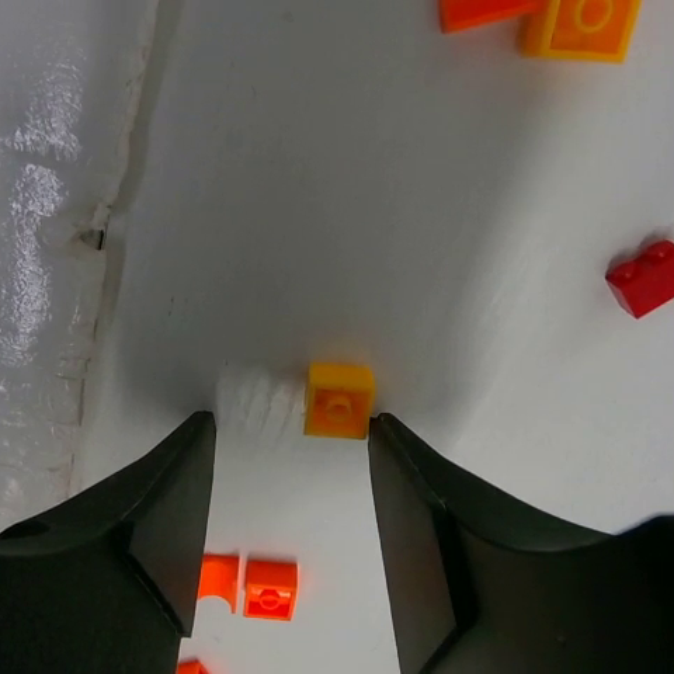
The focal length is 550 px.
Input: If this photo were printed as a transparency, would the red lego near <648, 281> appear on the left or right when viewed face-up?
A. left
B. right
Output: B
Input: Suppose the red lego near <648, 281> gets carried past the yellow-orange lego near <339, 389> to its far side. Would it go right or left across the image?
A. right
B. left
Output: B
